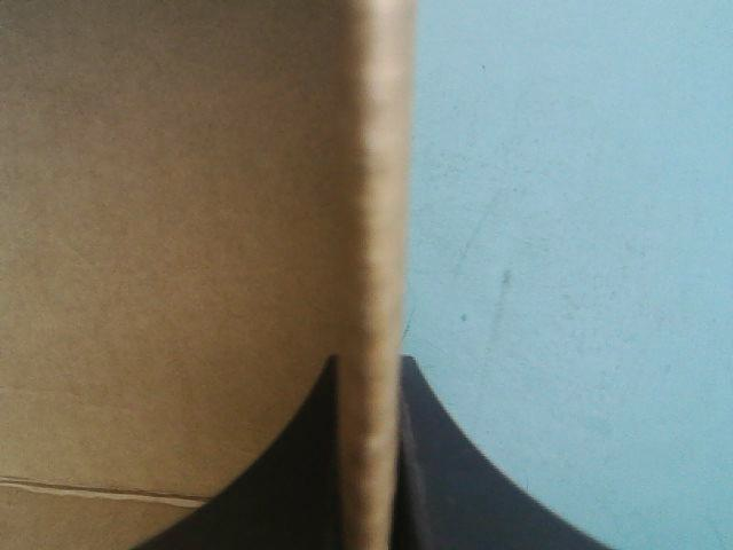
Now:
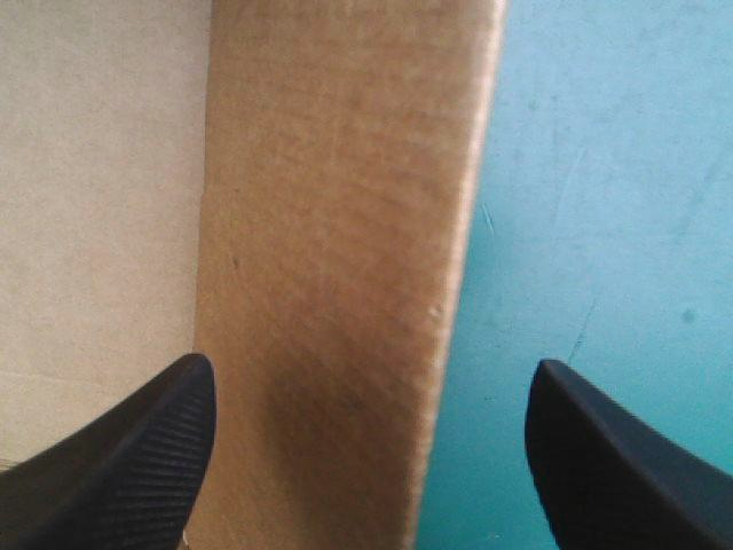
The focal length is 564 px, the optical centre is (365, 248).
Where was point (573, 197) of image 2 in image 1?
[412, 253]
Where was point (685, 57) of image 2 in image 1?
[462, 192]
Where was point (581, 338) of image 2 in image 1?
[418, 329]
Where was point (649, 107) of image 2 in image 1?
[447, 213]
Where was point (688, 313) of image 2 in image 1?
[474, 318]
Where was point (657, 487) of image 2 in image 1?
on the gripper
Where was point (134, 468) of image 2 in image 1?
on the gripper
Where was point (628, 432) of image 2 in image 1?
on the gripper
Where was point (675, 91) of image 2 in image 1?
[458, 206]
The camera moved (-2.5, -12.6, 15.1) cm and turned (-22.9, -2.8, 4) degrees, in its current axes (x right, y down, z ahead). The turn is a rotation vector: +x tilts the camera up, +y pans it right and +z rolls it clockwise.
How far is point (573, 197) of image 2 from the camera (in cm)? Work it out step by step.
In image 1: (412, 253)
Lens distortion: small
With the camera's turn undone = (412, 253) rotated by (22.9, 2.8, -4) degrees = (437, 10)
Parallax in y = 10 − 197 = -187 px
Pixels from centre = 10 − 248 = -238 px
Depth = (focal length × move down − pixels from centre × move ahead) ÷ parallax = (564 × (-12.6) − (-238) × 15.1) ÷ (-187) = (-7106.4 − (-3593.8)) ÷ (-187) = -3512.6 ÷ (-187) = 18.8 cm
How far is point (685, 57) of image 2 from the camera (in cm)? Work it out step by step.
In image 1: (462, 192)
Lens distortion: small
With the camera's turn undone = (462, 192) rotated by (22.9, 2.8, -4) degrees = (493, -70)
Parallax in x = 493 − 685 = -192 px
Pixels from centre = 493 − 365 = 128 px
Depth = (focal length × move right − pixels from centre × move ahead) ÷ parallax = (564 × (-2.5) − 128 × 15.1) ÷ (-192) = (-1410 − 1932.8) ÷ (-192) = -3342.8 ÷ (-192) = 17.4 cm
